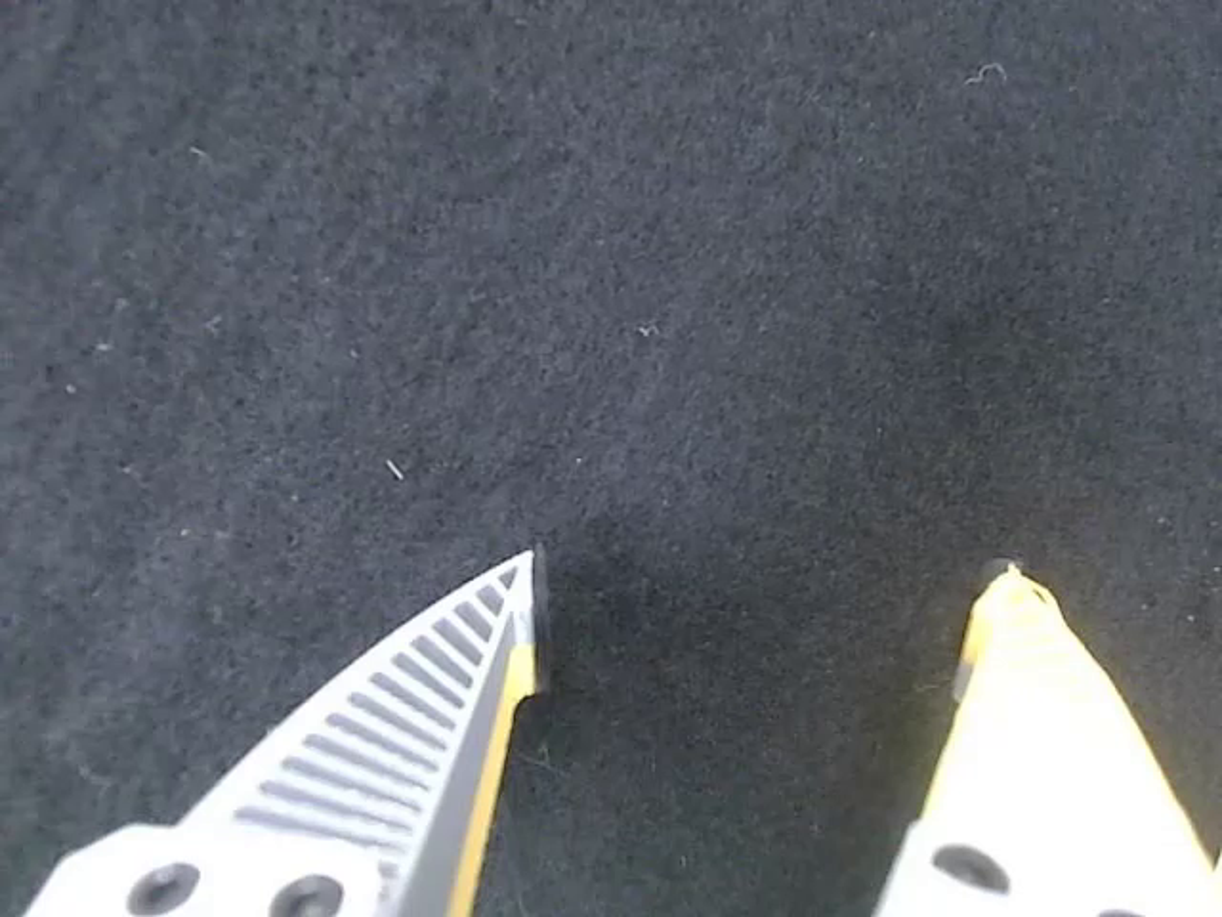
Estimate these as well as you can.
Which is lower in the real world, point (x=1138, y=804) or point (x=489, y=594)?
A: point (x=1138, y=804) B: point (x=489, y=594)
B
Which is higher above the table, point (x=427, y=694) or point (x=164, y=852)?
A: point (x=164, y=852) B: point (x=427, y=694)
A
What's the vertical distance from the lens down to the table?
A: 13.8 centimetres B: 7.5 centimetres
A
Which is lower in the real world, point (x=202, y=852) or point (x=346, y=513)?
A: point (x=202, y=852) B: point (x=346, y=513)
B
